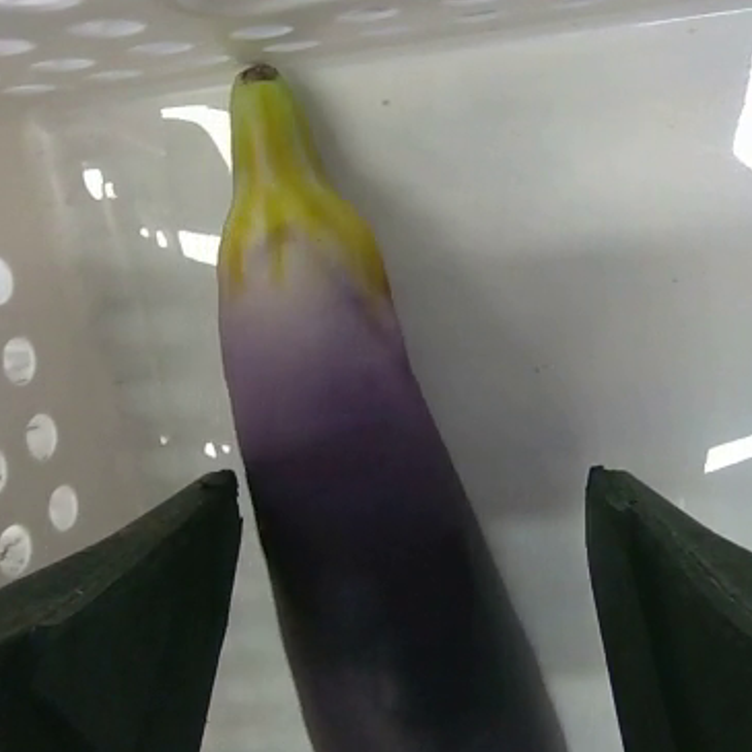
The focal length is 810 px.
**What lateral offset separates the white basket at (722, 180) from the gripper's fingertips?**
Right 5.6cm

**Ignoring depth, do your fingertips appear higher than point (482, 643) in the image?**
Yes

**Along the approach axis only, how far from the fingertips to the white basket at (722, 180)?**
4.3cm

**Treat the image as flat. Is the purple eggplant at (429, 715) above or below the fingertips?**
Below

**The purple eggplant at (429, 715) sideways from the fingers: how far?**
Right 0.3cm

